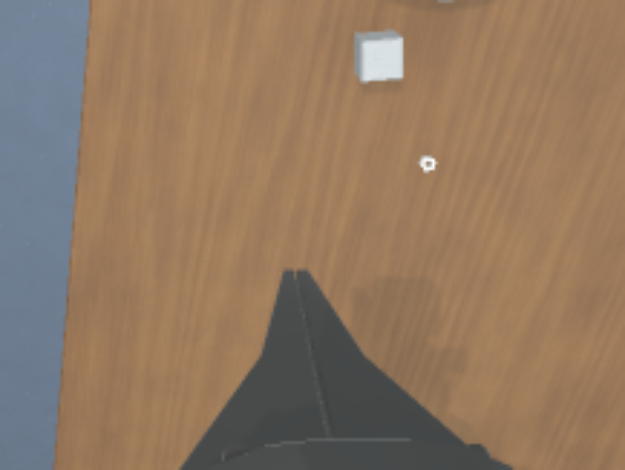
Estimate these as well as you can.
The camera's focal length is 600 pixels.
Input: The spot at (x=318, y=76) or the spot at (x=205, y=324): which one is nearer the camera?
Output: The spot at (x=318, y=76).
Input: The cube at (x=378, y=56) or the spot at (x=502, y=350): which one is nearer the camera?
Output: The cube at (x=378, y=56).
Input: How far would I have to move to get from the spot at (x=205, y=324) to the cube at (x=378, y=56) in a straight line? Use inches. Round it.
Output: 10 in.
Input: Tell me how far into the scene the spot at (x=266, y=59) sits, measured from the camera. Use inches. Round it.
Output: 16 in.
